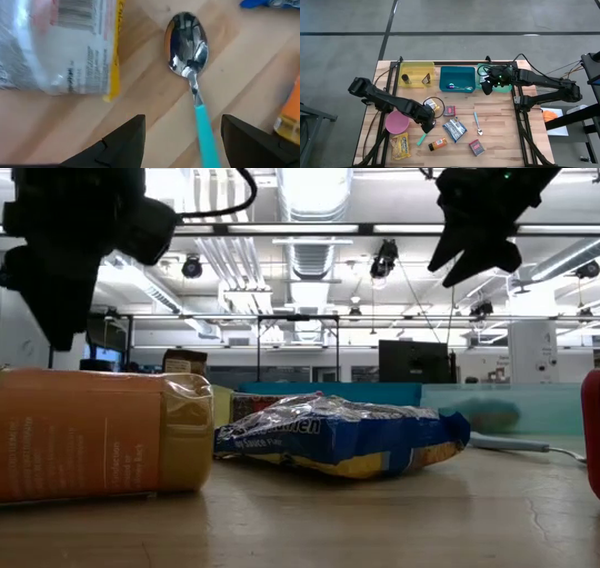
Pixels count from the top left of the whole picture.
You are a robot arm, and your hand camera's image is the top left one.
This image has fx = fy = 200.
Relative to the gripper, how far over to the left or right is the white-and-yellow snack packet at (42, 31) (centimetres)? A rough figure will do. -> left: 8 centimetres
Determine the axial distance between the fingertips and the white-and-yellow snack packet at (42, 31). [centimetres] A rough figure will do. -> 2 centimetres
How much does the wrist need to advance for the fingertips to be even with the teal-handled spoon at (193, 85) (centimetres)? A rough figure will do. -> 8 centimetres
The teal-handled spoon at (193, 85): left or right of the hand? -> right
